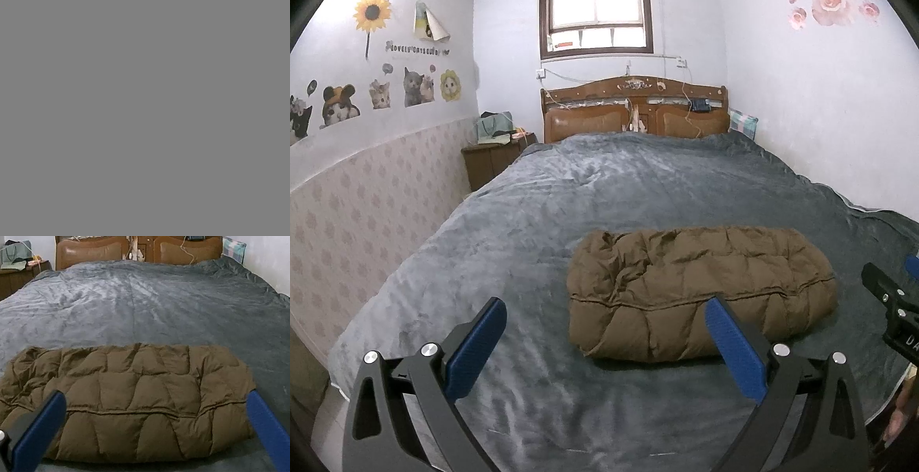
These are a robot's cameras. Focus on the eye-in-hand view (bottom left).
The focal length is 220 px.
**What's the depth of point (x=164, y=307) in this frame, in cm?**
100.9 centimeters

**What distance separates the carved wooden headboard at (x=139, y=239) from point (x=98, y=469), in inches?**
83.0 inches

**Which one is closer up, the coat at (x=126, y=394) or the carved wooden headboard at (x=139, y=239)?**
The coat

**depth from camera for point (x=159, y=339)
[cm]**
74.0 centimeters

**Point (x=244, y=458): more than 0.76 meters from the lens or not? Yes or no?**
No

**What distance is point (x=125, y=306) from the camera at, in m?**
1.035 meters

